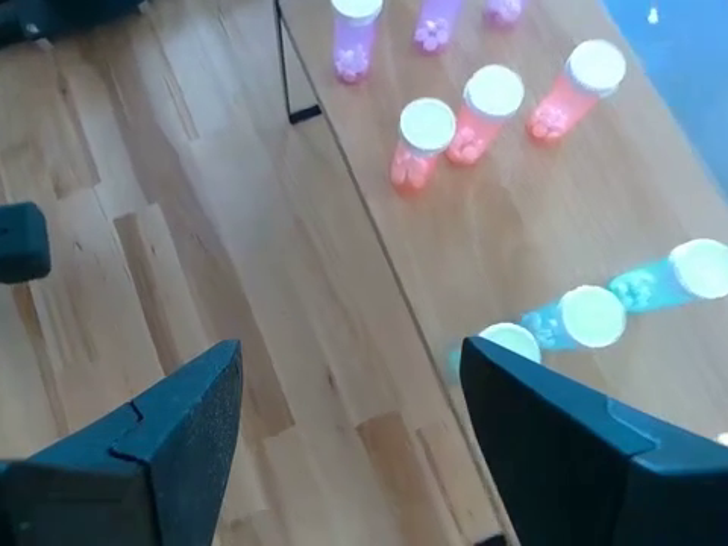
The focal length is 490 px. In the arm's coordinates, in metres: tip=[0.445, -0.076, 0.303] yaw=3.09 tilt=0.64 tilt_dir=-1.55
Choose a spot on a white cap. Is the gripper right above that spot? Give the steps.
White cap: pixel (706, 264)
Where the gripper would land: (346, 400)
Gap right in the picture ≈ 0.156 m
Gap up in the picture ≈ 0.050 m
Picture right, in the arm's axes = (cos(yaw), sin(yaw)) = (cos(3.09), sin(3.09)) = (-0.999, 0.052)
Picture up, in the arm's axes = (-sin(yaw), cos(yaw)) = (-0.052, -0.999)
Move = gap right · picture right + gap up · picture up = 0.156 · (-0.999, 0.052) + 0.050 · (-0.052, -0.999) = (-0.158, -0.042) m
New position = tip + move = (0.445, -0.076) + (-0.158, -0.042) = (0.287, -0.118) m
Distance to move = √((-0.158)² + (-0.042)²) = 0.163 m
Lined up (within 0.02 m)? 0.163 ≥ 0.02, so no
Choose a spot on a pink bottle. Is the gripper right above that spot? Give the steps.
Pink bottle: pixel (587, 82)
Where the gripper would land: (346, 400)
Gap right in the picture ≈ 0.118 m
Gap up in the picture ≈ 0.142 m
Picture right, in the arm's axes = (cos(yaw), sin(yaw)) = (cos(3.09), sin(3.09)) = (-0.999, 0.052)
Picture up, in the arm's axes = (-sin(yaw), cos(yaw)) = (-0.052, -0.999)
Move = gap right · picture right + gap up · picture up = 0.118 · (-0.999, 0.052) + 0.142 · (-0.052, -0.999) = (-0.125, -0.136) m
New position = tip + move = (0.445, -0.076) + (-0.125, -0.136) = (0.320, -0.212) m
Distance to move = √((-0.125)² + (-0.136)²) = 0.185 m
Lined up (within 0.02 m)? 0.185 ≥ 0.02, so no
